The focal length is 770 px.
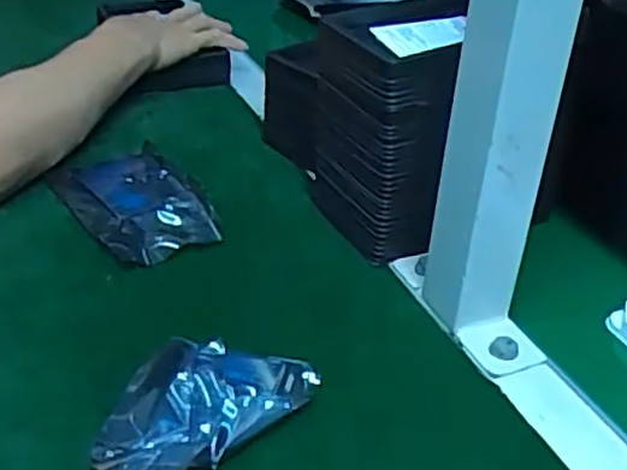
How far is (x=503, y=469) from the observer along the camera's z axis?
38.3 cm

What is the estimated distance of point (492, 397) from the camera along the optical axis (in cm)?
42.0

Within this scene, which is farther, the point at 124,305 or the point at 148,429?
the point at 124,305

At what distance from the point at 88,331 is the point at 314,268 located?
149mm

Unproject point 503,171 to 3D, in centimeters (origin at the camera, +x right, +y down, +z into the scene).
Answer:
(10.2, -3.4, 40.8)

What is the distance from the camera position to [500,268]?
45.0 centimetres

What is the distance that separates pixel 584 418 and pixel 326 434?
14.2cm

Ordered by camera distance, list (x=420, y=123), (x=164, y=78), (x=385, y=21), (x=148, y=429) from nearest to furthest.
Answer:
(x=148, y=429) → (x=420, y=123) → (x=385, y=21) → (x=164, y=78)

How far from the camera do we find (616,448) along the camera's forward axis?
0.401 meters

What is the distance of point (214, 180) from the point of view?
604mm

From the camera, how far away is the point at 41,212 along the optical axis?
55.4cm

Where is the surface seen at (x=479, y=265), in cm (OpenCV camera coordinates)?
(9.7, 1.7, 44.3)

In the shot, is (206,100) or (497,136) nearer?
(497,136)

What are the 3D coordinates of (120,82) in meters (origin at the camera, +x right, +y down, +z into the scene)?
(-0.152, -0.121, 0.618)

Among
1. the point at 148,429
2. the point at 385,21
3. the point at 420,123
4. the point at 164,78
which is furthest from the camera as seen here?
the point at 164,78

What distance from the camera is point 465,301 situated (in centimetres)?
45.1

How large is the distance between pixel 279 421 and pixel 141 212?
0.729 feet

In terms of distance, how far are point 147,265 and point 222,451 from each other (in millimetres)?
175

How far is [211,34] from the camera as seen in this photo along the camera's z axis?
2.497 feet

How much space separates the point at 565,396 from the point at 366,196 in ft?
0.682

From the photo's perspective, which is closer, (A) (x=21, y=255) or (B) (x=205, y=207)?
(A) (x=21, y=255)

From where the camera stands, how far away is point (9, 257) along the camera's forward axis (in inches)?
19.66

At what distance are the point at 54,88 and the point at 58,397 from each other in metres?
0.250
